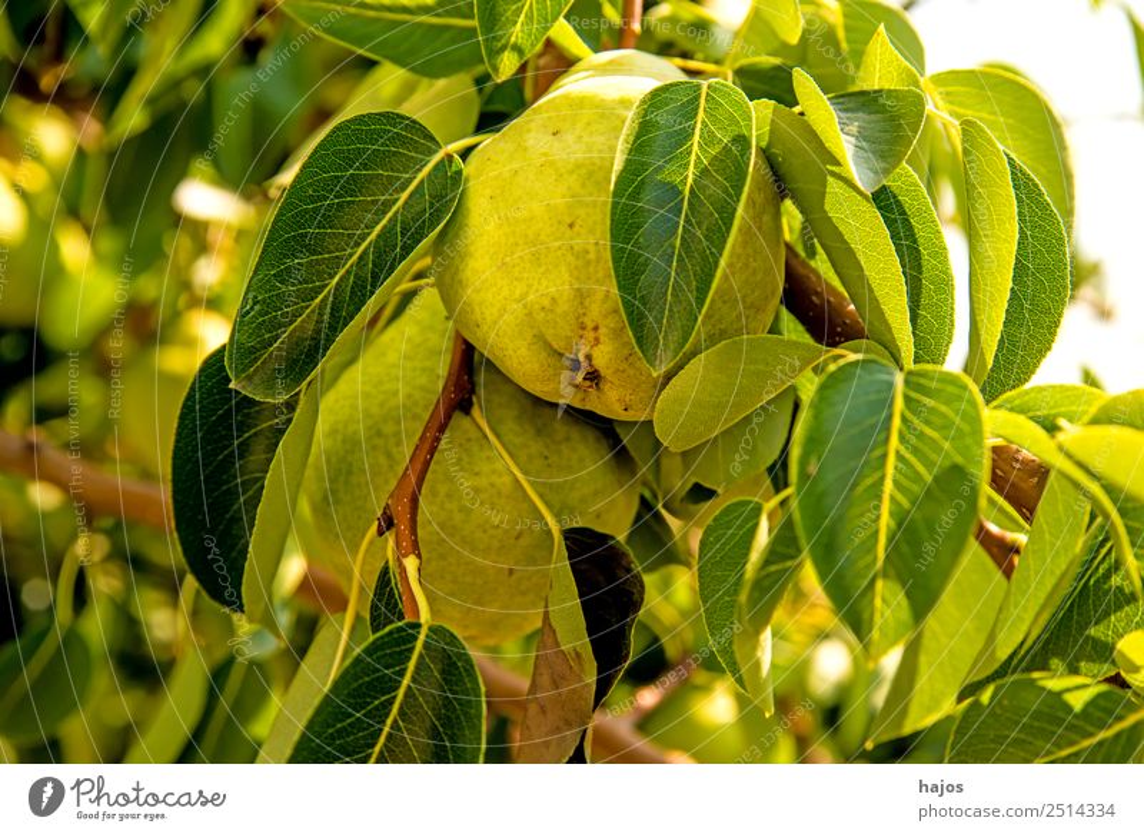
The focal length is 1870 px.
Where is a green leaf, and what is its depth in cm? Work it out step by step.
Position in the image: (888, 489)
Endpoints: (877, 655), (894, 369)
Size in the image = √((894 − 877)² + (655 − 369)²) = 287 px
Actual size ≈ 5.3 cm
Depth = focal length × actual size ÷ size in the image = 1870 × 5.3 ÷ 287 = 34.5 cm
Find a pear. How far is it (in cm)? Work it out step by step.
Position in the image: (564, 249)
Endpoints: (541, 100), (629, 418)
Size in the image = √((629 − 541)² + (418 − 100)²) = 330 px
Actual size ≈ 7.3 cm
Depth = focal length × actual size ÷ size in the image = 1870 × 7.3 ÷ 330 = 41.4 cm
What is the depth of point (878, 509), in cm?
34.2
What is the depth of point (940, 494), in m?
0.342
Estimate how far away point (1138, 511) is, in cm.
39.0
